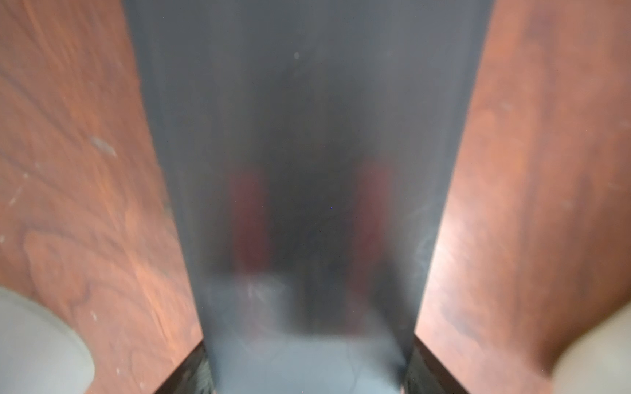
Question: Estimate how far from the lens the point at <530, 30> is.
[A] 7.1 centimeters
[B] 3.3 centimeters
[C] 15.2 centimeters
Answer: A

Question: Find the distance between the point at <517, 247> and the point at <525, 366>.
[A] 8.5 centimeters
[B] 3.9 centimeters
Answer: A

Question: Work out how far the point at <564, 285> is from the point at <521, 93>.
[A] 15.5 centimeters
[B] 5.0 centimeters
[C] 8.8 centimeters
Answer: C

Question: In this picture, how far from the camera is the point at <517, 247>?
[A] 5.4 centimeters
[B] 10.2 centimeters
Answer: B

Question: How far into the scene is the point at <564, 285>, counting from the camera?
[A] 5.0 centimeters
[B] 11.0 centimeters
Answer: B

